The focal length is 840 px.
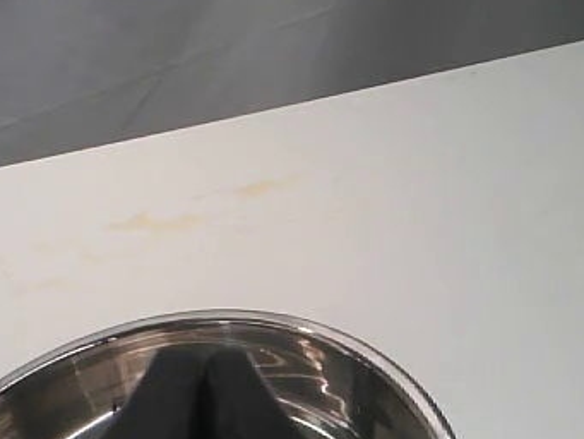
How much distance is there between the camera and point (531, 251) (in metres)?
0.471

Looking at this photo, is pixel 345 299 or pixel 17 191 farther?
pixel 17 191

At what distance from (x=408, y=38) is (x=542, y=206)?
0.731 meters

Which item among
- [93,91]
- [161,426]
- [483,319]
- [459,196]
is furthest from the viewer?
[93,91]

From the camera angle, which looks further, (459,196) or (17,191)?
(17,191)

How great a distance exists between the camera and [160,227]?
562 millimetres

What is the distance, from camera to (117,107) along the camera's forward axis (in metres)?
1.209

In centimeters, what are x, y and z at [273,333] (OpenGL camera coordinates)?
(-0.9, -5.2, -38.4)

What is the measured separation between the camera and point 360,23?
3.877 feet

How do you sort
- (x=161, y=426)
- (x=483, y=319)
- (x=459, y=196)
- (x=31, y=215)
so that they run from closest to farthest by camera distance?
(x=161, y=426)
(x=483, y=319)
(x=459, y=196)
(x=31, y=215)

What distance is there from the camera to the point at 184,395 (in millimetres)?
99

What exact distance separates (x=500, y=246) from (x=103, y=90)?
834 millimetres

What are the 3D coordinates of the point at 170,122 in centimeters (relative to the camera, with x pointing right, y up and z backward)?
(-17.8, 14.3, -123.0)

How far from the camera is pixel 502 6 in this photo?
1176 mm

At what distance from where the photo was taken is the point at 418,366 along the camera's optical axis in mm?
408

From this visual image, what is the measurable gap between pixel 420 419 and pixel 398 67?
0.946 meters

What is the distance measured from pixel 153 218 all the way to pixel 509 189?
22.9 centimetres

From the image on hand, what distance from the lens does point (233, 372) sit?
0.354ft

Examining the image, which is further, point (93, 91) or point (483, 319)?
point (93, 91)

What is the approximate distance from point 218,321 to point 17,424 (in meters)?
0.105

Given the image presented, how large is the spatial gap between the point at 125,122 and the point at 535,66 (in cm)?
69.6

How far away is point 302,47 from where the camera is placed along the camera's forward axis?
1.193 meters

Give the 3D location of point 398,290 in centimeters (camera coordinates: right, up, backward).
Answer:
(5.6, -3.8, -46.0)
